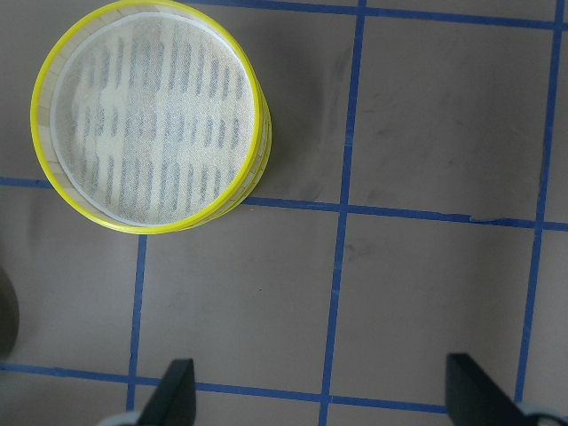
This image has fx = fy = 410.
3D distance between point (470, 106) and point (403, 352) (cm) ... 31.0
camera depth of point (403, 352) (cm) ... 50.5
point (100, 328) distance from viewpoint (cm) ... 51.7
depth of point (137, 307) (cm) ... 51.4
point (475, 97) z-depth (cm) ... 48.9
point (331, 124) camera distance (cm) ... 49.6
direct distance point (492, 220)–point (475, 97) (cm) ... 15.0
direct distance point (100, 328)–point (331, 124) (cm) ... 38.5
